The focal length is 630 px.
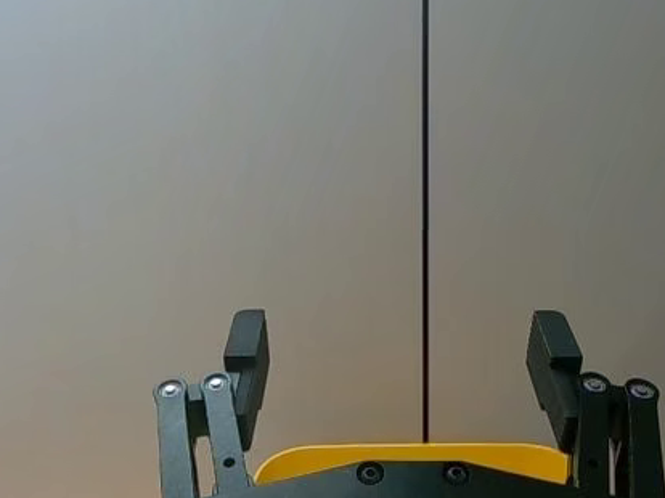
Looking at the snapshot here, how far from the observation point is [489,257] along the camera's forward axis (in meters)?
0.424

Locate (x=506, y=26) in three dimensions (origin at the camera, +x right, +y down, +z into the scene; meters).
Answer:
(0.114, -0.145, 0.397)

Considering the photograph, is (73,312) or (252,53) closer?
(252,53)

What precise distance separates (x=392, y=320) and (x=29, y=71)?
28.5 centimetres

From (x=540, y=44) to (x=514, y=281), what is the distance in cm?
15.9

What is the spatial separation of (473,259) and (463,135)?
3.28 inches

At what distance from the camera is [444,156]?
41.2 cm

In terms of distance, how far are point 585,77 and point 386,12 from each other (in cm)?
13.8

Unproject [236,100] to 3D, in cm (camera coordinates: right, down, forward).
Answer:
(-6.1, -9.6, 40.5)

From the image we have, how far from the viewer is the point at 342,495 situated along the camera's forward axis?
0.394 feet

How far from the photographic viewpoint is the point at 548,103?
0.405 meters

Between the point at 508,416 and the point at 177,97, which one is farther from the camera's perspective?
the point at 508,416

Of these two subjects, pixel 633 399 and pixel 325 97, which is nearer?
pixel 633 399

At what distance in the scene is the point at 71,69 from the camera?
1.314 feet

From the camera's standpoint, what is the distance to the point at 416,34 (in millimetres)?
398

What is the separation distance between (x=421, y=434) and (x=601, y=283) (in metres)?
0.162

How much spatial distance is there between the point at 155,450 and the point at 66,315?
0.110m

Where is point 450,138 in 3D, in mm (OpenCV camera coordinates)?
(78, -73, 410)

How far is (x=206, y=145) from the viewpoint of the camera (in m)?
0.410

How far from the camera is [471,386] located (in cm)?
44.0

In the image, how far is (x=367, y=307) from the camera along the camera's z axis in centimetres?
42.9

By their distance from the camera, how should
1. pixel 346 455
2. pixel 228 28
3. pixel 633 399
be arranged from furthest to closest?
pixel 346 455 → pixel 228 28 → pixel 633 399

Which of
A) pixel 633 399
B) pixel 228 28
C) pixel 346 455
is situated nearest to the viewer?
pixel 633 399
